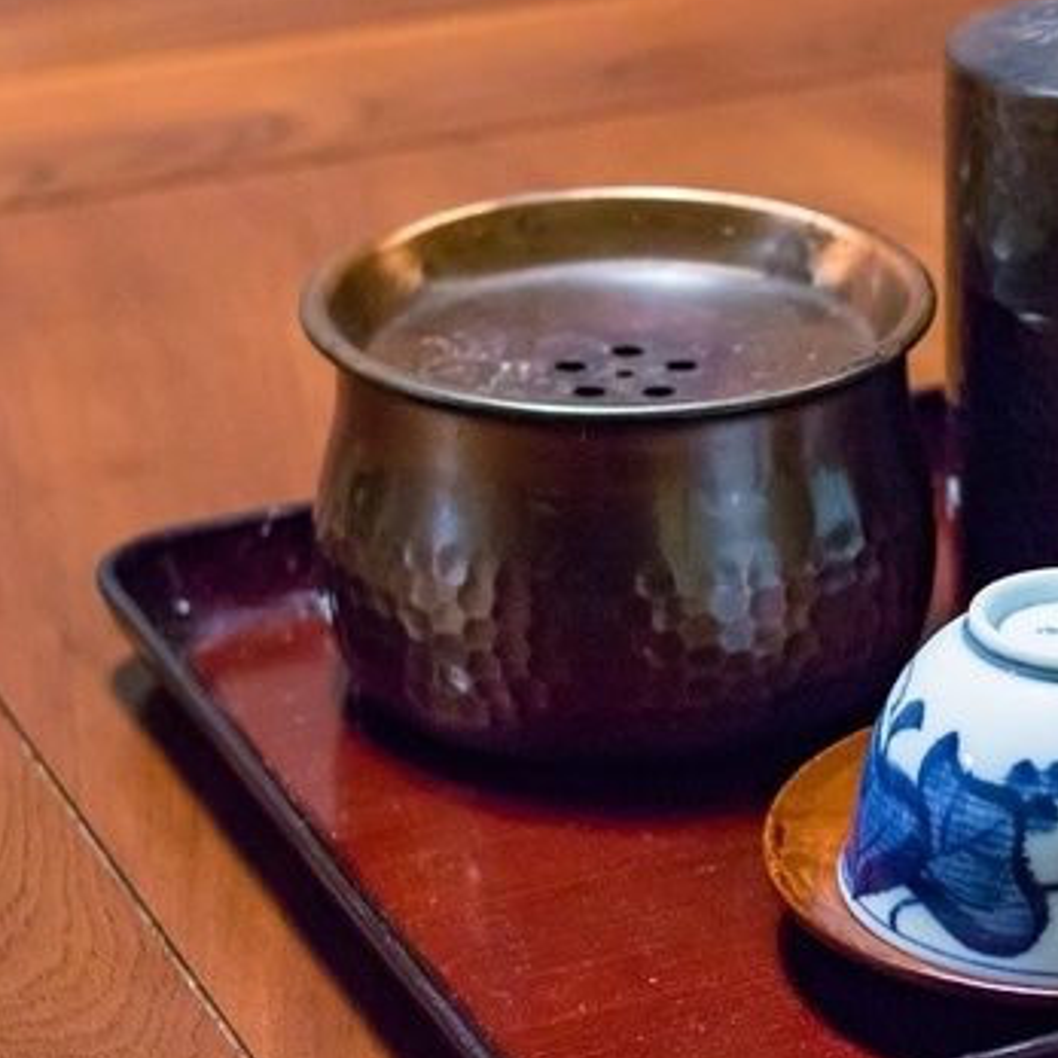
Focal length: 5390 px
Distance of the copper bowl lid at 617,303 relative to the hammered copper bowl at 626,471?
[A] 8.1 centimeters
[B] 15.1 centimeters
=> A
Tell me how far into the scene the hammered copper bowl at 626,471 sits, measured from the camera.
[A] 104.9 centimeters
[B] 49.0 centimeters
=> A
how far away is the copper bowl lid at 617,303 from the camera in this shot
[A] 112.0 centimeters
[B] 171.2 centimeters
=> A
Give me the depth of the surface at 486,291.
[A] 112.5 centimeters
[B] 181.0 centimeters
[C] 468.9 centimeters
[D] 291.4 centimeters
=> A
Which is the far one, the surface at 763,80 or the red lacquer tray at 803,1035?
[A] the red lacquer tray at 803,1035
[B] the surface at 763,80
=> B
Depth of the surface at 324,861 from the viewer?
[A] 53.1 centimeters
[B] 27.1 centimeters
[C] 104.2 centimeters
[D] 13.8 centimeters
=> C
